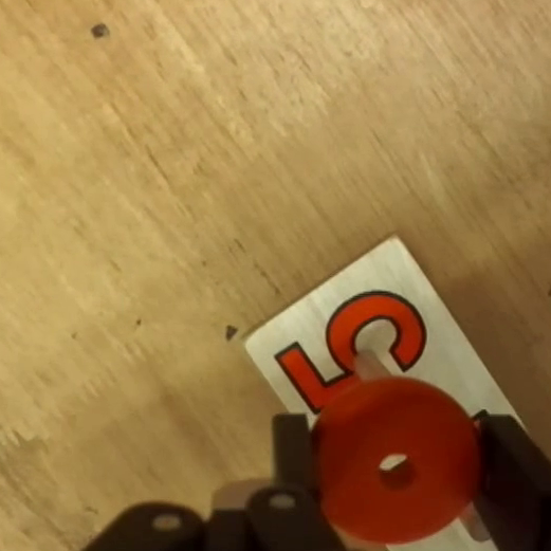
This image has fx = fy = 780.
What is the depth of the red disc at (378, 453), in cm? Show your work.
Physical size ≈ 3.7 cm
Edge pixels: (315, 420), (470, 502)
Size in the image = √((470 - 315)² + (502 - 420)²) = 175 px
Depth = focal length × physical size / size in the image = 780 × 3.7 / 175 = 16.5 cm
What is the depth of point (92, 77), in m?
0.220
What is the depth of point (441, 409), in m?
0.159
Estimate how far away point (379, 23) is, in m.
0.215
